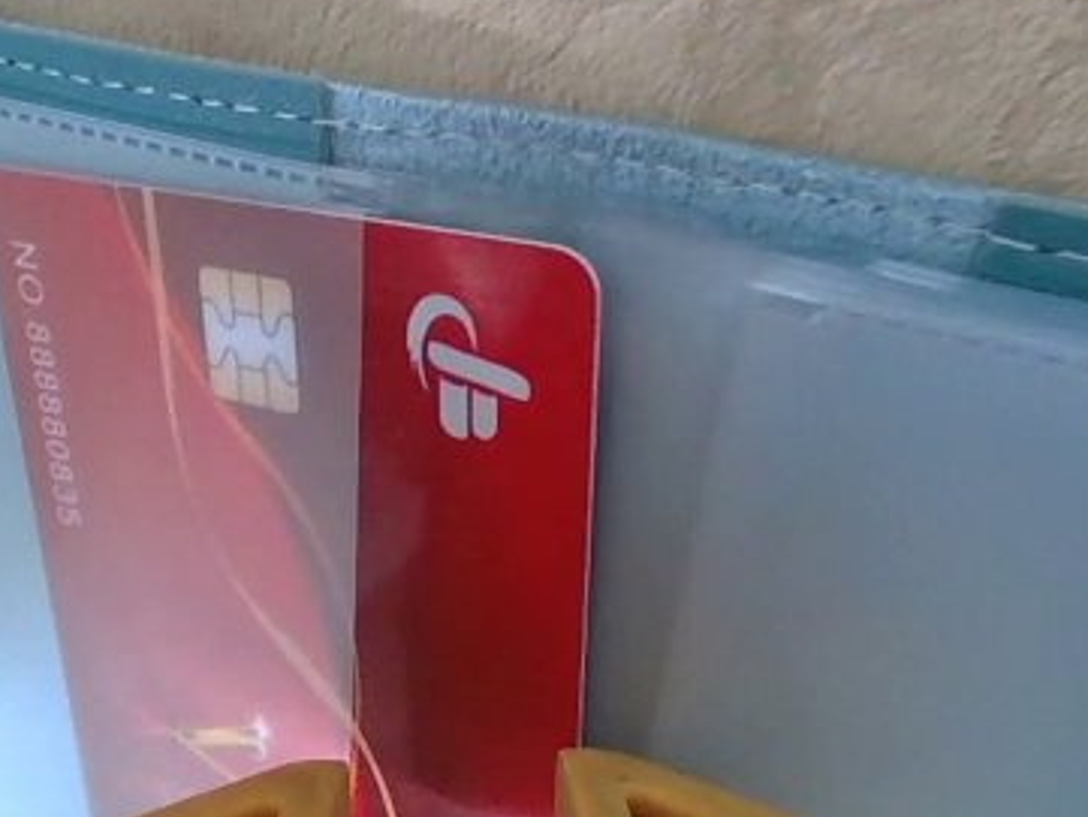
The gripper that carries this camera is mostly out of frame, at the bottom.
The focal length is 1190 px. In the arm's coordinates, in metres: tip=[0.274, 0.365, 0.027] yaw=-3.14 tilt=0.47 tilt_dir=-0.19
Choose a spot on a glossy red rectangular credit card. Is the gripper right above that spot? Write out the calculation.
Glossy red rectangular credit card: pixel (281, 541)
Where the gripper would land: (488, 765)
Error right in the image ≈ -0.019 m
Error up in the image ≈ 0.016 m
Image right, in the arm's axes = (cos(yaw), sin(yaw)) = (cos(-3.14), sin(-3.14)) = (-1.000, -0.002)
Image up, in the arm's axes = (-sin(yaw), cos(yaw)) = (0.002, -1.000)
Move = error right × image right + error up × image up = -0.019 × (-1.000, -0.002) + 0.016 × (0.002, -1.000) = (0.019, -0.016) m
Target = tip + move = (0.274, 0.365) + (0.019, -0.016) = (0.293, 0.349) m
Length of the move = √(0.019² + (-0.016)²) = 0.025 m
Lined up (within 0.02 m)? 0.025 ≥ 0.02, so no
